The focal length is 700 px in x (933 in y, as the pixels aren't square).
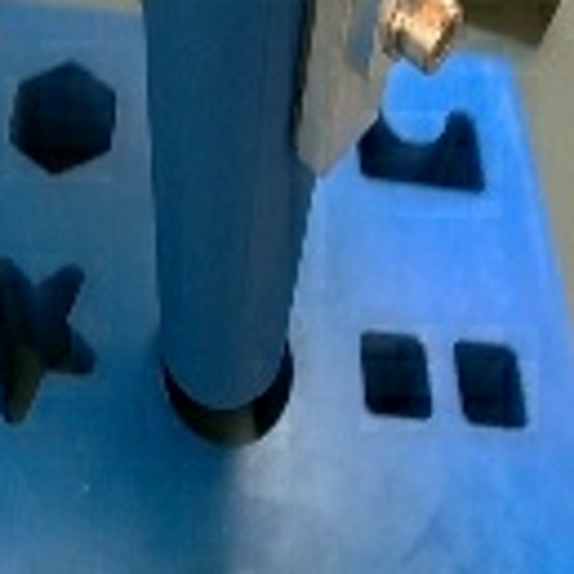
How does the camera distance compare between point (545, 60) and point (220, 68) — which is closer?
point (220, 68)

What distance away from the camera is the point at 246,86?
0.122 metres

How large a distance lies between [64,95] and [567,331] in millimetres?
202

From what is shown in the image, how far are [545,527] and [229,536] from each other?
97 mm

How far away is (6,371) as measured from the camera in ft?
0.825

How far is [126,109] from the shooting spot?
262mm

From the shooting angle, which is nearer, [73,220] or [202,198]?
[202,198]

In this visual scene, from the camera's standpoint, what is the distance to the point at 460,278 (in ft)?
0.851

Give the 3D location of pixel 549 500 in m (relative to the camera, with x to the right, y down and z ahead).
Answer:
(0.080, 0.049, 0.233)

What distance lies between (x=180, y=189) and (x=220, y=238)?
1.2 centimetres

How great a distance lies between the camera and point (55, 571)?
0.640ft

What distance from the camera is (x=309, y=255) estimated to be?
0.824 ft

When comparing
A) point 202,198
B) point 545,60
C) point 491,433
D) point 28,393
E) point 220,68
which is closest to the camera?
point 220,68

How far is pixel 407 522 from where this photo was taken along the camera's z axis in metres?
0.221

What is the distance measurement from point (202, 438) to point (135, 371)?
26 mm

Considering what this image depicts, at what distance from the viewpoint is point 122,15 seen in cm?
28.0

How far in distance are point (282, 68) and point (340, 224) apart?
5.46 inches

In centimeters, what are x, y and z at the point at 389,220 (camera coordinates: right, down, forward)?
(3.7, -1.9, 26.4)

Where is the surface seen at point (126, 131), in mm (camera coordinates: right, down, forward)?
(-61, -44, 258)

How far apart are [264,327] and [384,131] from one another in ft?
0.412

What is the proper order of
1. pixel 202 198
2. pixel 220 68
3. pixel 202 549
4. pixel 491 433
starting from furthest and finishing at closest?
1. pixel 491 433
2. pixel 202 549
3. pixel 202 198
4. pixel 220 68

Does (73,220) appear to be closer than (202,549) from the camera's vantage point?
No

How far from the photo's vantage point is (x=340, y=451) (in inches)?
8.88
